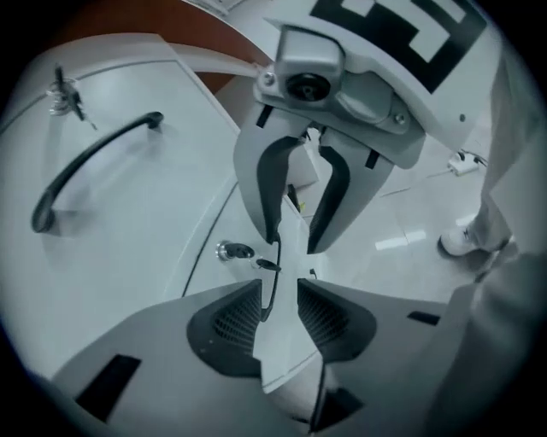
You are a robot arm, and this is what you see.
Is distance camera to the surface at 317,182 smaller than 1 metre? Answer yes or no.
Yes

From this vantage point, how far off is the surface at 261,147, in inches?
4.3

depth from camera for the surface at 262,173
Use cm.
12.2

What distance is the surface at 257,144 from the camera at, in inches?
4.3

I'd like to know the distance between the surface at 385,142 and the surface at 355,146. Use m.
0.026

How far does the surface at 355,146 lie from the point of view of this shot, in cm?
8.6

